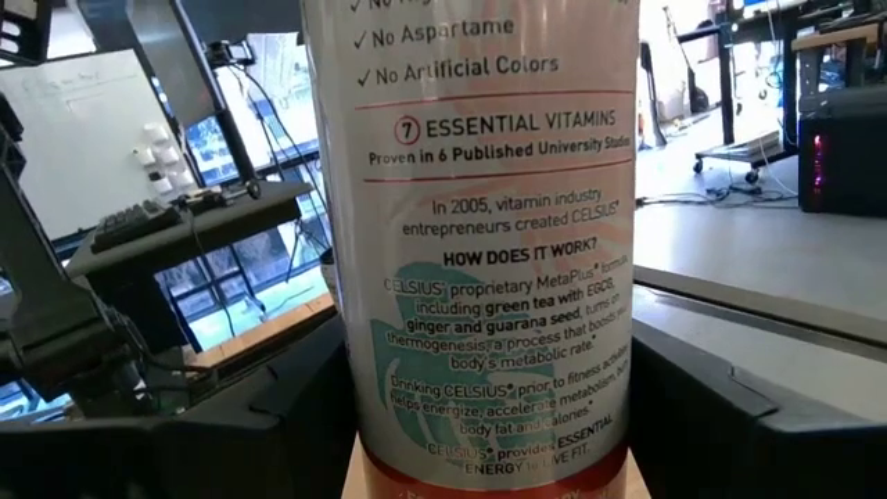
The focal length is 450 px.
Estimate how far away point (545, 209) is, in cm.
6.8
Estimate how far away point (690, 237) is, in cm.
248.3
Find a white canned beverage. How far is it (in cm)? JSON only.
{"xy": [476, 89], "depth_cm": 6.3}
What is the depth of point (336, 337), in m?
0.086
